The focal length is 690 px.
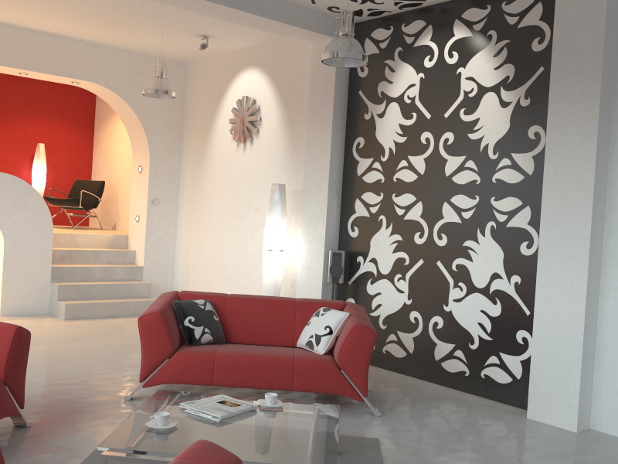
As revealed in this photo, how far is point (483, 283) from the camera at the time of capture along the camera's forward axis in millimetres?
5968

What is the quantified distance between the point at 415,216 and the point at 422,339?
115 centimetres

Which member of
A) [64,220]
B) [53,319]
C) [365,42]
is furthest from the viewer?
[64,220]

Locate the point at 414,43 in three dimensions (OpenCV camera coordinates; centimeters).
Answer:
(101, -181, 660)

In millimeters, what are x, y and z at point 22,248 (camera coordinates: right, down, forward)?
(-3533, 205, 8300)

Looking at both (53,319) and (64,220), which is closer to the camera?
(53,319)

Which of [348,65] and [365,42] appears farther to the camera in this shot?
[365,42]

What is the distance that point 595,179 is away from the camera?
5078mm

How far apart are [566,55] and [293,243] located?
12.0 feet

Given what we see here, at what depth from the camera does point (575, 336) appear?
5142mm

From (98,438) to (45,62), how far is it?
5.67 m

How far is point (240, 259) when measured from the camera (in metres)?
8.58

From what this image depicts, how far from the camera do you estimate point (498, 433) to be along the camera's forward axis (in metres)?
4.96

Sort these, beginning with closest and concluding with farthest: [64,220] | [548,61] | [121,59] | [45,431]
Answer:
[45,431], [548,61], [121,59], [64,220]

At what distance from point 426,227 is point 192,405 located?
322cm

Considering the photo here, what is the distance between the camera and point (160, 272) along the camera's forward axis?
961 centimetres

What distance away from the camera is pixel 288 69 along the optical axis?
799 cm

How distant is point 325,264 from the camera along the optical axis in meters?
7.19

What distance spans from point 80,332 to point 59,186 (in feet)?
15.7

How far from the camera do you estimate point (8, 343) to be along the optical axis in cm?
406

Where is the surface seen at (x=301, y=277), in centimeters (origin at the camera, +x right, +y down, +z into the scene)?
(-8, 49, 742)

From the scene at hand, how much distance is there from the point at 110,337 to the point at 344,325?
10.3 feet

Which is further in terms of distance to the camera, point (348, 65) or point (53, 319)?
point (53, 319)
